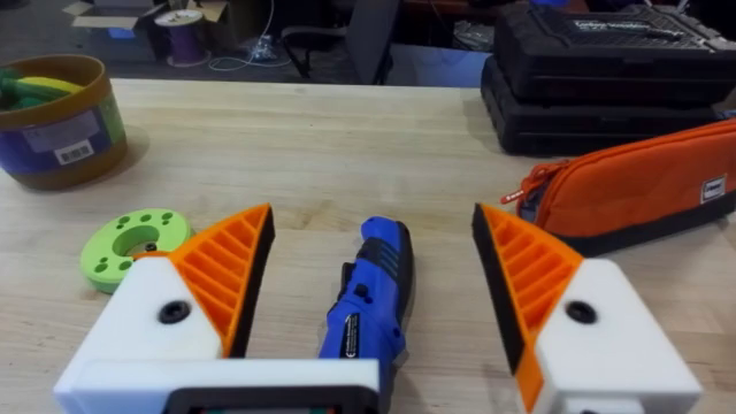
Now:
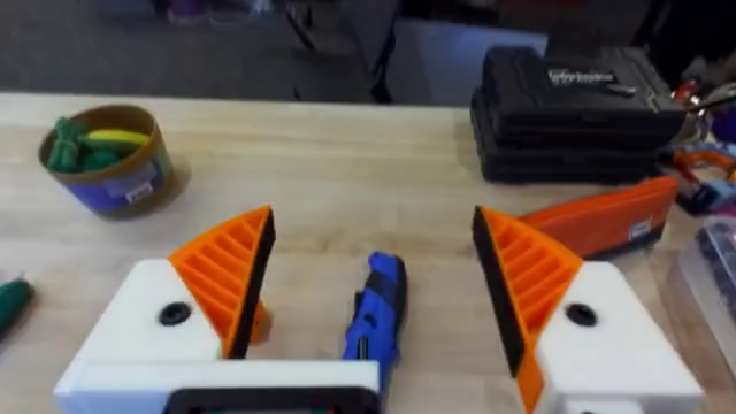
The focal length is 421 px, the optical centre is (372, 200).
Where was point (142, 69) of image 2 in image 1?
hidden
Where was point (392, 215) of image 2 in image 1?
[392, 187]
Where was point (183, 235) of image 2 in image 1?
[127, 208]
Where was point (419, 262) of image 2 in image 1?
[426, 238]
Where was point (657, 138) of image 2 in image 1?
[714, 89]
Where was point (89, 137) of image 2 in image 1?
[17, 81]
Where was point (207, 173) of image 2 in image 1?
[169, 145]
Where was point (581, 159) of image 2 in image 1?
[622, 118]
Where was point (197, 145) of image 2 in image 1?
[161, 120]
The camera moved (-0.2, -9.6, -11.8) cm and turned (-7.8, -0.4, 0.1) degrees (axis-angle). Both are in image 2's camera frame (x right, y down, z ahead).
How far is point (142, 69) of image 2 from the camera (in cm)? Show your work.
Same point in image 1: hidden, so can't triangulate
Depth ~ 247.6 cm
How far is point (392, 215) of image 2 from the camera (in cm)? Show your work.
Same point in image 1: (392, 187)
Lens distortion: small
Without the rotation = (392, 187) rotated by (7.8, 0.4, -0.1) degrees = (395, 129)
Parallax in y = 129 - 215 = -86 px
Pixels from centre = 129 - 200 = -71 px
Depth = (focal length * move down - pixels from centre * move ahead) / parallax = (421 * (-9.6) - (-71) * (-11.8)) / (-86) = (-4041.6 - 837.8) / (-86) = -4879.4 / (-86) = 56.7 cm
